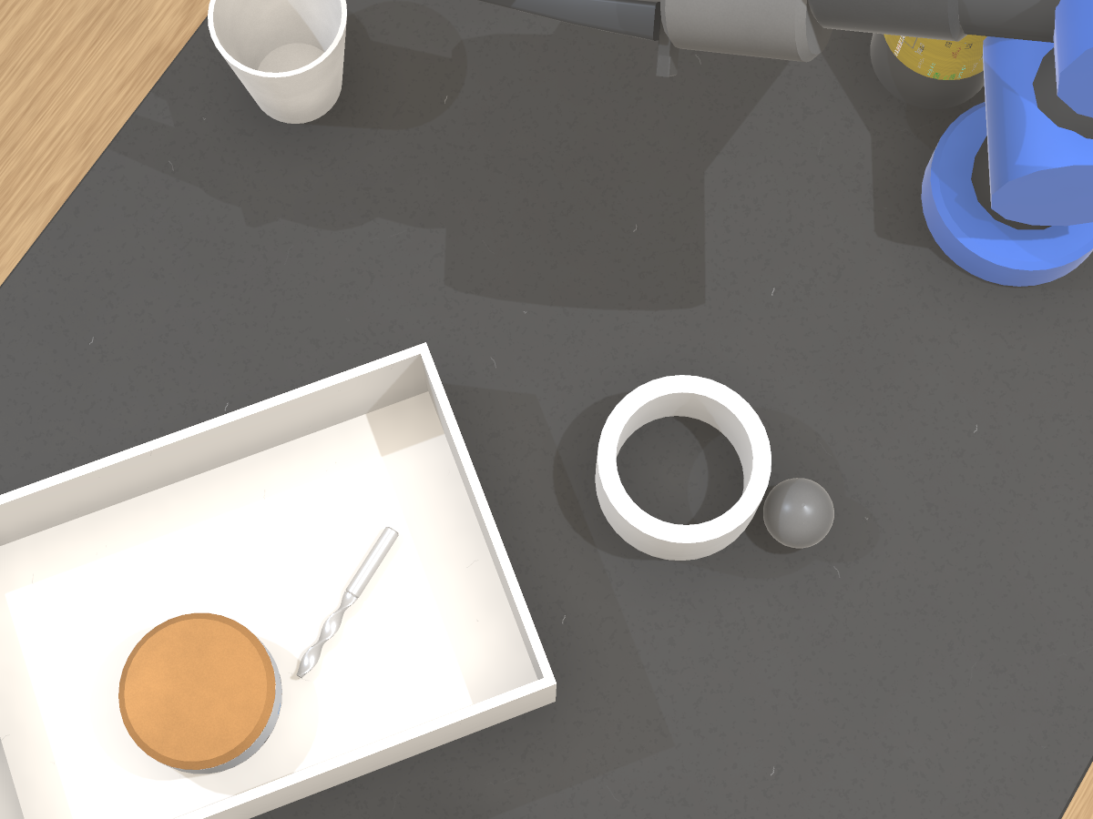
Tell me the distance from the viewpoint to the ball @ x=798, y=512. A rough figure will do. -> ~1013 mm.
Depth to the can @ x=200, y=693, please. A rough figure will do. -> ~986 mm.
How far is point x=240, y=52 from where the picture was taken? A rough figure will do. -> ~1095 mm.
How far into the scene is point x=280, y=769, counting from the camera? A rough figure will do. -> ~1009 mm.
